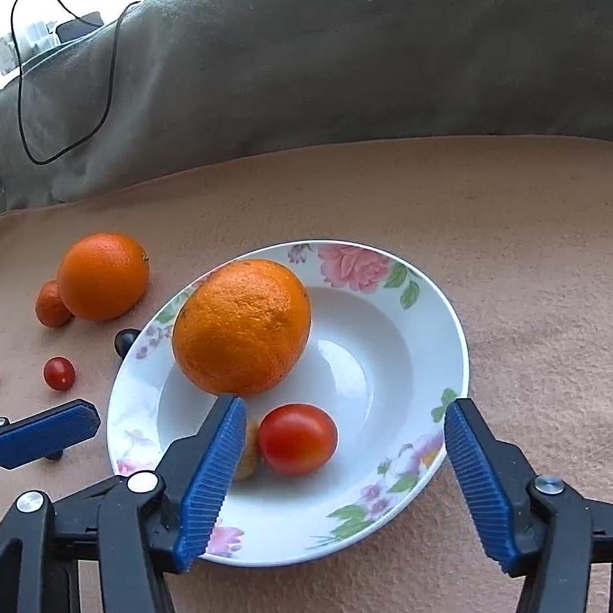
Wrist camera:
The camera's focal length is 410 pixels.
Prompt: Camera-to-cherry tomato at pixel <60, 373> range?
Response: 23.2 cm or so.

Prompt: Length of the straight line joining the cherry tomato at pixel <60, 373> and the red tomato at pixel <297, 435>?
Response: Estimated: 19.7 cm.

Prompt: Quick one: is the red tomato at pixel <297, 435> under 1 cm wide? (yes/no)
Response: No

